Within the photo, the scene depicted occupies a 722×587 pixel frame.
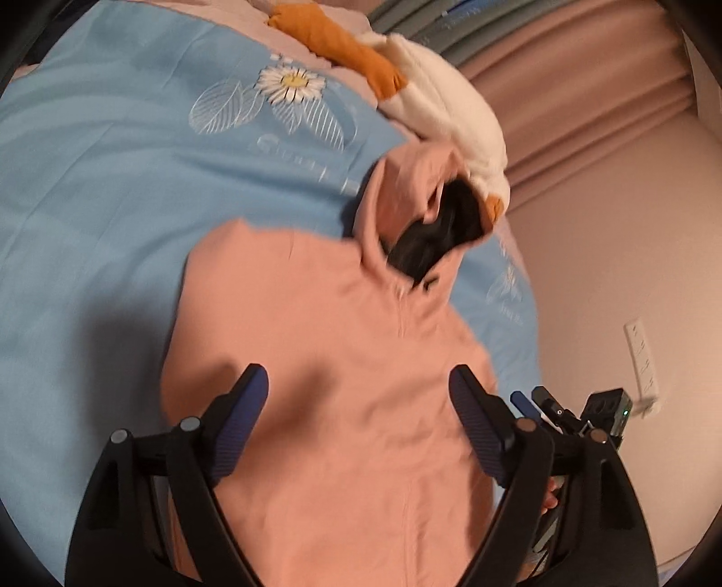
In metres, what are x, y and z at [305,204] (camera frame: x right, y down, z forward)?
(-0.059, -0.098, 0.279)

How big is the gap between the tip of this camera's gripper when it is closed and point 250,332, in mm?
89

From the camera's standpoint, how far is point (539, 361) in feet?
3.793

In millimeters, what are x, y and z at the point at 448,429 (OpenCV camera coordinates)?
(111, 168, 315)

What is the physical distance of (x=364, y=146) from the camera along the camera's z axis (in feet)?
0.949

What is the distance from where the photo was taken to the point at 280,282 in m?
0.207

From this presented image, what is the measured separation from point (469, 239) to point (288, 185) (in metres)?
0.252

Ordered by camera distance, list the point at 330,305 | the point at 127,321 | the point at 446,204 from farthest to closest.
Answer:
1. the point at 446,204
2. the point at 330,305
3. the point at 127,321

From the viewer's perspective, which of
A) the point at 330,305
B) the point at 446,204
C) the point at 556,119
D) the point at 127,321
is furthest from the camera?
the point at 556,119

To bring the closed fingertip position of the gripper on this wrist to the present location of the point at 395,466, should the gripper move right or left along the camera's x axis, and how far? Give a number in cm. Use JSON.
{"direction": "right", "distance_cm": 3.5}

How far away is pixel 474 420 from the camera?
87mm

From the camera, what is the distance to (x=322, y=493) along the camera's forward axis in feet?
0.585

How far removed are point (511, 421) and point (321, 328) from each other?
18.3 cm

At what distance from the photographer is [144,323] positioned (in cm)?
14.1

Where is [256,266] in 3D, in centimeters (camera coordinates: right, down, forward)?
(-7.4, -2.2, 18.7)

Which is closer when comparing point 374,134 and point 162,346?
point 162,346

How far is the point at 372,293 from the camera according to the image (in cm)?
29.2

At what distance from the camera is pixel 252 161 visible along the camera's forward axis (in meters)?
0.237

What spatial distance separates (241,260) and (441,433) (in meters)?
0.292

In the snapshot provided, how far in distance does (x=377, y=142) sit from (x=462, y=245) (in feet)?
0.588

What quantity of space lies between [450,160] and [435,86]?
0.688 ft

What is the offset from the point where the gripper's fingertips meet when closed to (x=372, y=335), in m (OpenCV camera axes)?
(0.011, 0.003, 0.148)

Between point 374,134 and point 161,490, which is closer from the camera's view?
point 161,490

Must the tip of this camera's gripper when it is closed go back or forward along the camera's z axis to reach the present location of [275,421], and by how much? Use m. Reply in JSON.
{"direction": "forward", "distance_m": 0.045}

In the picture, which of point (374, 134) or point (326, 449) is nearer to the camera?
point (326, 449)

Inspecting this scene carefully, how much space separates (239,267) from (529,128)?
149.2cm

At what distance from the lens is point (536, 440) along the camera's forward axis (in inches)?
2.45
